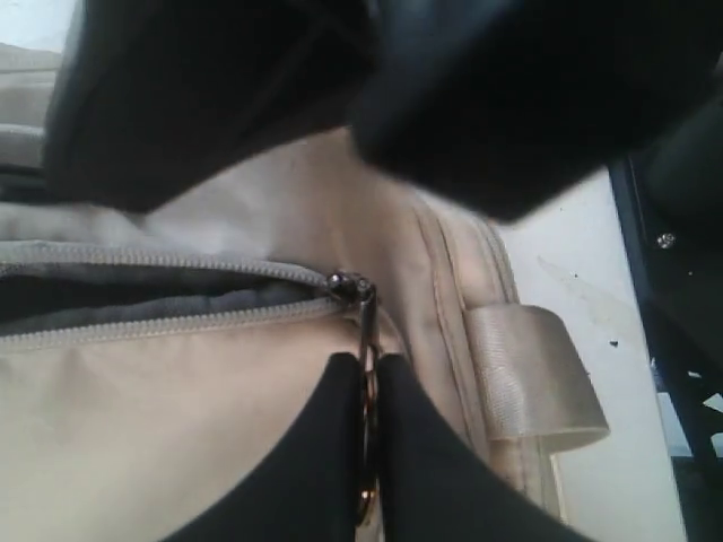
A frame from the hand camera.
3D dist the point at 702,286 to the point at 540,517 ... 29 cm.
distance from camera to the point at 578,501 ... 29 cm.
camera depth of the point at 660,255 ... 30 cm.
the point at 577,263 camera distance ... 32 cm.
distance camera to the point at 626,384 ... 30 cm.
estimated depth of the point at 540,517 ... 6 cm.
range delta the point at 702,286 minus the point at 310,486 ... 23 cm.
